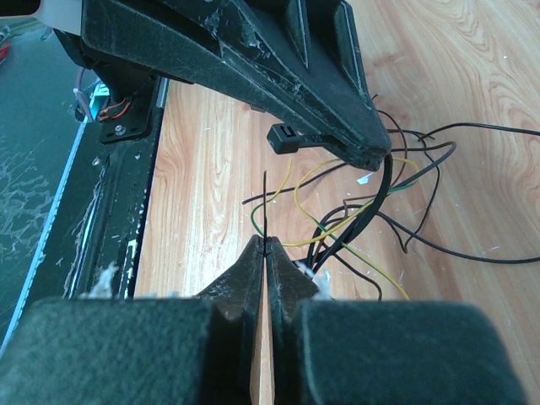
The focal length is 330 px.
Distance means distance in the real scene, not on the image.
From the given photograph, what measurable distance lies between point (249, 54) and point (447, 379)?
0.107m

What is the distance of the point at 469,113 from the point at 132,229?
360 millimetres

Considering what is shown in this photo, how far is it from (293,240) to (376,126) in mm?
194

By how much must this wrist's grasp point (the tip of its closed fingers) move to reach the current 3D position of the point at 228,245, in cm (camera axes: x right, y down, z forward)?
(-3.0, 2.2, 15.8)

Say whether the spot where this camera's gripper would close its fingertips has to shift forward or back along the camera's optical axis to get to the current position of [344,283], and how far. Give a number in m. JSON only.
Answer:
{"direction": "forward", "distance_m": 0.113}

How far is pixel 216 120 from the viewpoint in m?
0.398

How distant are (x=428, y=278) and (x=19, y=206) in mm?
464

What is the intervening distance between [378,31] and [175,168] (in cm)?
30.3

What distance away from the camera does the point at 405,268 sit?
0.257m

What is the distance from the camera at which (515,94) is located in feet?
1.026

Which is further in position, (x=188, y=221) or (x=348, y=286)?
(x=188, y=221)

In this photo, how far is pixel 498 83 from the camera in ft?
1.064

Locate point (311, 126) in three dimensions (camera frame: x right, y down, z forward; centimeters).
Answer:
(1.5, -2.5, 11.1)

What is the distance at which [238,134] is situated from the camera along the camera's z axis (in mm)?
376

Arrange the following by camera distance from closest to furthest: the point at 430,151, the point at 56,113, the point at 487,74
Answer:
the point at 430,151 < the point at 487,74 < the point at 56,113

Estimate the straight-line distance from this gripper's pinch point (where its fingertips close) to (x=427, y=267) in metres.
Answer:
0.170

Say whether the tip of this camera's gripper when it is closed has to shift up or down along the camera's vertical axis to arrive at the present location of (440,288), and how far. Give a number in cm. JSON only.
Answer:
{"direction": "down", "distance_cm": 4.7}

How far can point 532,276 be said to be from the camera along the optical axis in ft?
0.763

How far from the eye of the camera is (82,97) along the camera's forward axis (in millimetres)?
492

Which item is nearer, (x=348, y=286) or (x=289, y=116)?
(x=289, y=116)

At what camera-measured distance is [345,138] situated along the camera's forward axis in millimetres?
105

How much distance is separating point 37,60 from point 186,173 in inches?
18.46

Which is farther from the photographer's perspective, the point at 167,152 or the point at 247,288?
the point at 167,152

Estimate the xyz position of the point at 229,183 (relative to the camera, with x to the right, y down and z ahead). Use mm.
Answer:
(-39, -18, 343)

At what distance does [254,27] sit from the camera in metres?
0.107

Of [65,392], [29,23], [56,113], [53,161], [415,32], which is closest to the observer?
[65,392]

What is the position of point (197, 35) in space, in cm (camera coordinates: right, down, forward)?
(-2.6, -6.1, 12.0)
